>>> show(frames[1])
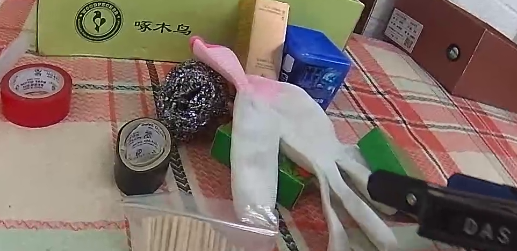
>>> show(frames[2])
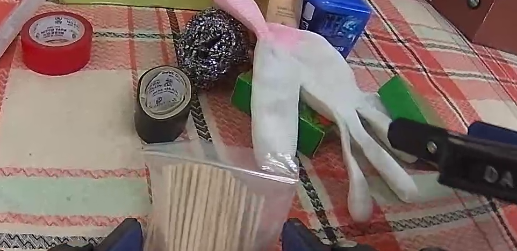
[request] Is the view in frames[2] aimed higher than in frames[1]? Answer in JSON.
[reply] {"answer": "no"}
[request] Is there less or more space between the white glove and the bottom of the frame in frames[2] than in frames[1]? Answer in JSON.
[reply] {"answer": "more"}
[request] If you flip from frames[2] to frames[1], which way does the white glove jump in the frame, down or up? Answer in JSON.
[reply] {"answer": "down"}
